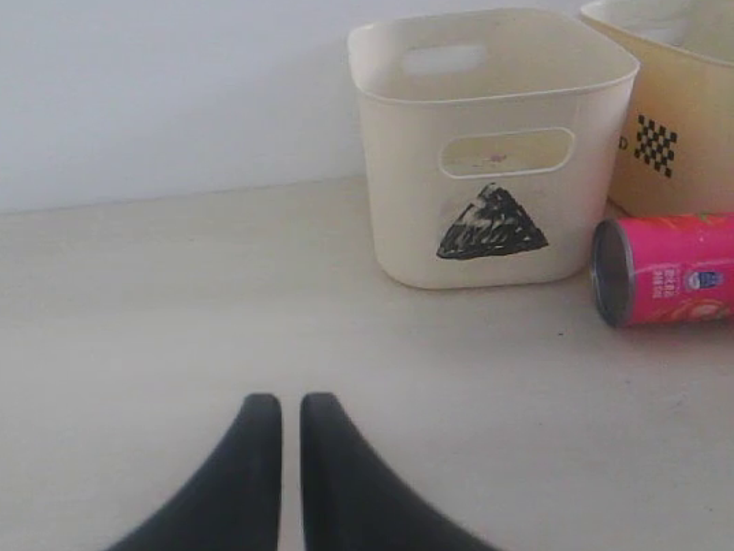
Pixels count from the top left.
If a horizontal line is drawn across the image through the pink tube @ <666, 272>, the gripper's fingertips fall below it.
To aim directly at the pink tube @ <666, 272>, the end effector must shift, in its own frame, down.
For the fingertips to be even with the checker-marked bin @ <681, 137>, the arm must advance 340 mm.
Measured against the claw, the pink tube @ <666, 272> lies right.
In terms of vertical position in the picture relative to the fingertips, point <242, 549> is further down.
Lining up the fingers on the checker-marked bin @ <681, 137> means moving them 247 mm to the right and 8 mm up.
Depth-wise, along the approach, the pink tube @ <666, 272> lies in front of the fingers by 243 mm.
